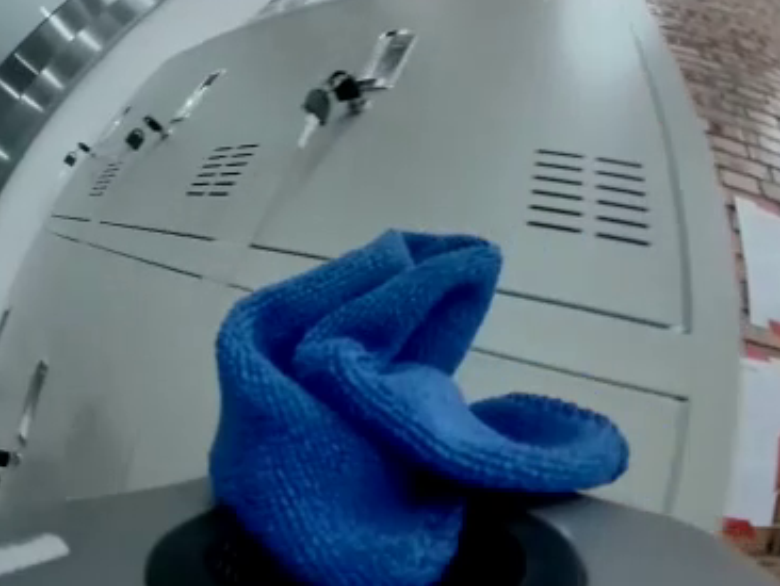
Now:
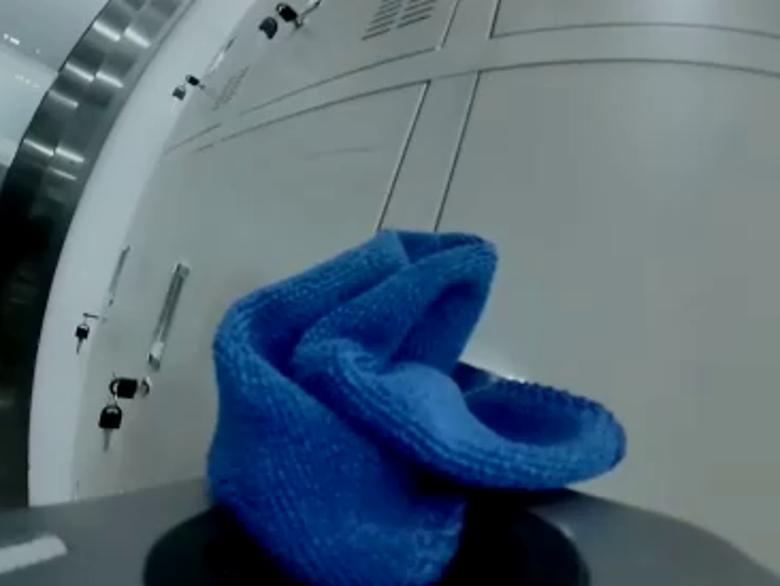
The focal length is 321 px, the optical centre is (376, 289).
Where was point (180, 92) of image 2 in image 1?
[71, 158]
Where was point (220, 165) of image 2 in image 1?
[80, 273]
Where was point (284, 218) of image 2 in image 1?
[105, 360]
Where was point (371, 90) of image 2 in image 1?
[172, 264]
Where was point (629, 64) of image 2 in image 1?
hidden
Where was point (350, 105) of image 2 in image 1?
[158, 272]
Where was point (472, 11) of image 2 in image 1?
[254, 203]
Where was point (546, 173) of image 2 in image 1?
hidden
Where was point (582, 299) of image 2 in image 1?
hidden
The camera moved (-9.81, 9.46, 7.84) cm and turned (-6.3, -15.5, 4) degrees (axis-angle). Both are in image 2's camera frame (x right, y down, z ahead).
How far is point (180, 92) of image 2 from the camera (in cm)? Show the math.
Same point in image 1: (71, 158)
Lens distortion: too large to triangulate
Depth by eye: about 47.7 cm
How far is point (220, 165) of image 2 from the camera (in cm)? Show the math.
Same point in image 1: (80, 273)
Lens distortion: too large to triangulate
Depth by eye: about 30.7 cm
